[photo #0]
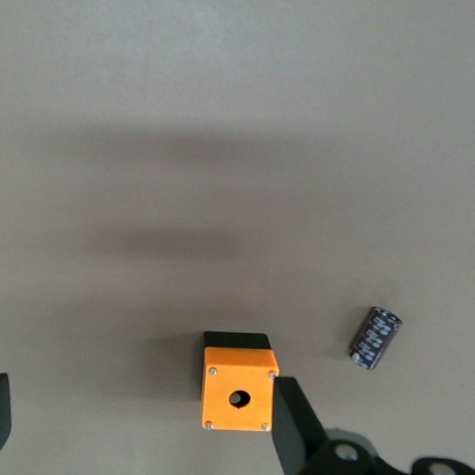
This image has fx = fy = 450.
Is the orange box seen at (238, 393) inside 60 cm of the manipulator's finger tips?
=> yes
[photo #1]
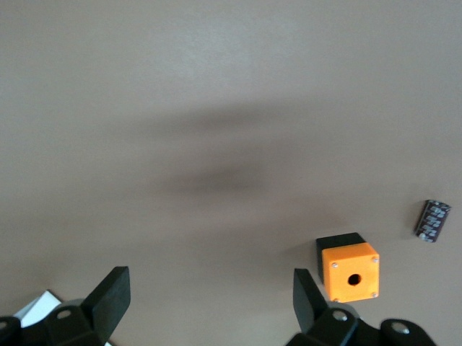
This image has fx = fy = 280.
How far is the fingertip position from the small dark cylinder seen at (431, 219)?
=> 41.3 cm
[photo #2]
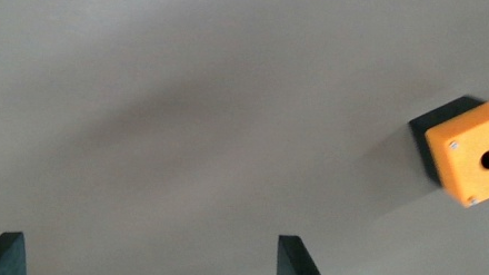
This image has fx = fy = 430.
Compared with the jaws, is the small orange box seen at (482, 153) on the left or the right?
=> right
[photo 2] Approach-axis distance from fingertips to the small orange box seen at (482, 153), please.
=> 23.9 cm
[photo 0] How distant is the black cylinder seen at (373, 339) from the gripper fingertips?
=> 37.9 cm
